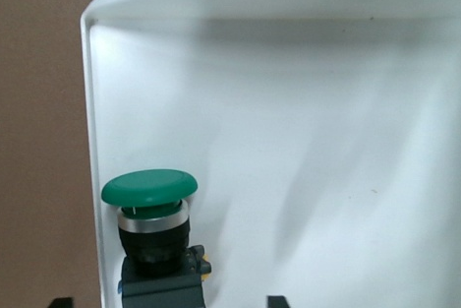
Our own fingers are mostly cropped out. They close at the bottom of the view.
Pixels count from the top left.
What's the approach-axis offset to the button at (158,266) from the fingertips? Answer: 0.022 m
